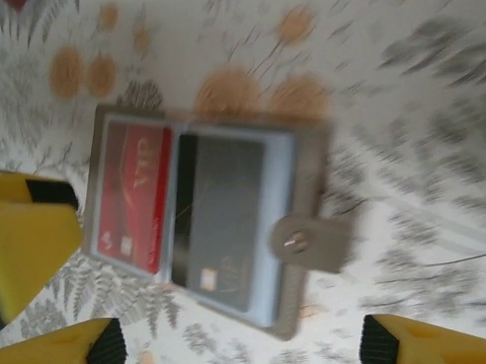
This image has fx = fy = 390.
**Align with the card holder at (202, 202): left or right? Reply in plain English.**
Looks like left.

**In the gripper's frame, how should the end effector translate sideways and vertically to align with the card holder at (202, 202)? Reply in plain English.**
The gripper should go 2.0 centimeters left and 2.1 centimeters down.

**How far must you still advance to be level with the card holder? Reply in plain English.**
Approx. 11.1 centimeters.

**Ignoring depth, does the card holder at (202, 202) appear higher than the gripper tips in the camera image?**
Yes.

